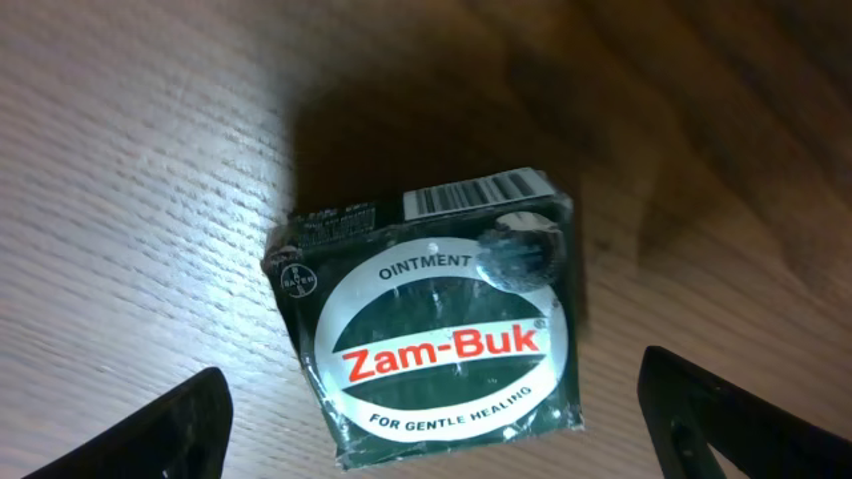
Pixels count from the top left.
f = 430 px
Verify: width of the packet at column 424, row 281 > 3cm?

Yes

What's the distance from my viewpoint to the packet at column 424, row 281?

The packet at column 424, row 281 sits about 8.6cm away.

